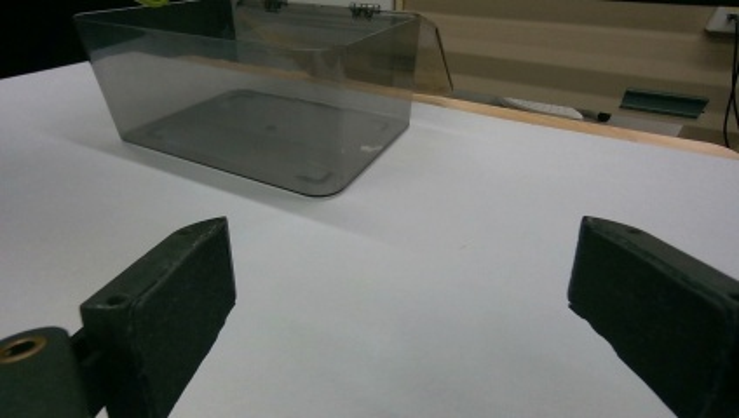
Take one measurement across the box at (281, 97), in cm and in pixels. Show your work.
Actual span ~ 25.2 cm
Edges: (104, 90), (410, 103)
Span in the image = sqrt((410 - 104)**2 + (103 - 90)**2) = 306 px
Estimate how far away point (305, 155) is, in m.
0.243
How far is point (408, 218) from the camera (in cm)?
24.6
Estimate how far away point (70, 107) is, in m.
0.397
